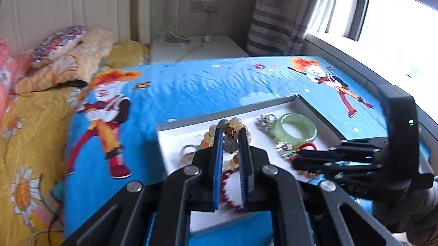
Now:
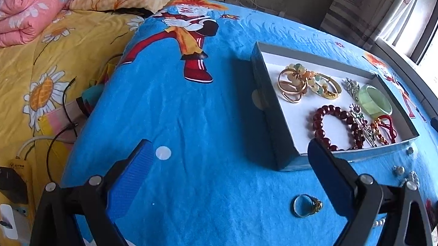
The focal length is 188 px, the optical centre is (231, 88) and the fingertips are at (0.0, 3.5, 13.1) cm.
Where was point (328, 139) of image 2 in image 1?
[231, 201]
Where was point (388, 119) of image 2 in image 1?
[310, 145]
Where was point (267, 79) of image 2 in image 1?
[164, 168]
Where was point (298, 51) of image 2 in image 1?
[200, 113]
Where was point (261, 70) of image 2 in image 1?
[161, 157]
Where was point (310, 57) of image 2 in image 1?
[213, 116]
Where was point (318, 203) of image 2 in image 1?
out of view
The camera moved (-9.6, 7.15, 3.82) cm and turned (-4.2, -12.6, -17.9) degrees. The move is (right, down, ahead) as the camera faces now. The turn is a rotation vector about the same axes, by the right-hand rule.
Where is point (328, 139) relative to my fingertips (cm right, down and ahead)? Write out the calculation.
Match in image 1: (231, 201)
Lens distortion: too large to triangulate
Depth ~ 17.0 cm
Right of the camera ~ 10.0 cm
Down from the camera ~ 5.2 cm
From the fingertips = (right, down, depth) - fingertips = (10.0, 5.2, 17.0) - (0.0, 3.5, 13.1) = (10.0, 1.7, 3.9) cm
Between the fingers? no
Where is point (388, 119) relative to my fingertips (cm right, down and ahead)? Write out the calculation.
Match in image 1: (310, 145)
Lens distortion: too large to triangulate
Depth ~ 21.9 cm
Right of the camera ~ 25.2 cm
Down from the camera ~ 4.9 cm
From the fingertips = (right, down, depth) - fingertips = (25.2, 4.9, 21.9) - (0.0, 3.5, 13.1) = (25.2, 1.4, 8.8) cm
Between the fingers? no
